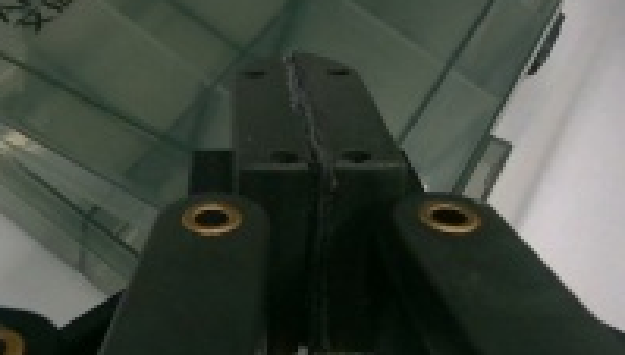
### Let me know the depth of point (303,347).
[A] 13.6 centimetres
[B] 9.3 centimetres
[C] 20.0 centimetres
[B] 9.3 centimetres

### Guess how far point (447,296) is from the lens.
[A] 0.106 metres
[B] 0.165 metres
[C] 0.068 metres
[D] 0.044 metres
[C] 0.068 metres

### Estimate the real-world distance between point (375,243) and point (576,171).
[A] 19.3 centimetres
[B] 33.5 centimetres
[A] 19.3 centimetres

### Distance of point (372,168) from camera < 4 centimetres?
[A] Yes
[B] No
[B] No

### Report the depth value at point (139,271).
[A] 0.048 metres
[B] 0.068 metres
[B] 0.068 metres

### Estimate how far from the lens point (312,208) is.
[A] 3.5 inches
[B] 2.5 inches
[A] 3.5 inches

